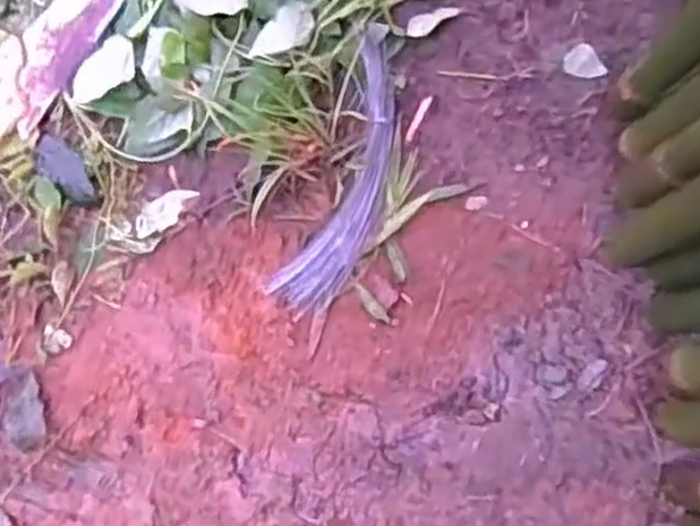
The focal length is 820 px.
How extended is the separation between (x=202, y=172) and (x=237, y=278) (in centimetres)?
15.3

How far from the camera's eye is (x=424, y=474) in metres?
1.018

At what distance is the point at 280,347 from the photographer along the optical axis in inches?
41.50

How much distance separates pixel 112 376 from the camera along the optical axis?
1.086 meters

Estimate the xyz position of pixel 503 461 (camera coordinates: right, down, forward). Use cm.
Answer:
(18.7, 24.3, 100.3)

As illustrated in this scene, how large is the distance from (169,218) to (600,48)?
0.597 meters

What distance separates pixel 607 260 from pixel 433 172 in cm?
23.7

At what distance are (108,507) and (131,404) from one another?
0.445ft

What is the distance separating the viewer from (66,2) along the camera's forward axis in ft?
3.666

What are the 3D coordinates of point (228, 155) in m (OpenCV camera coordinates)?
(-0.161, -0.142, 1.079)

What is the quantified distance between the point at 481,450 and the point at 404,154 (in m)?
0.379

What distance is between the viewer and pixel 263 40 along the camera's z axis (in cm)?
101.8

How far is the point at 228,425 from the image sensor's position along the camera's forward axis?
3.459 feet

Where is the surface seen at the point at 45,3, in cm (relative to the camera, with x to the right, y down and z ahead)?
(-42.2, -35.9, 112.7)

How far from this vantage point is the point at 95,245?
1.122 m

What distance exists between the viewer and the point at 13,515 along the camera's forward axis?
107.2cm

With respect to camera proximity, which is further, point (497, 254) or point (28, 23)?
point (28, 23)

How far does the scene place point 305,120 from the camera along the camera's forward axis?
0.993 meters

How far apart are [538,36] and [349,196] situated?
0.305 m

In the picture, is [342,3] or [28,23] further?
[28,23]
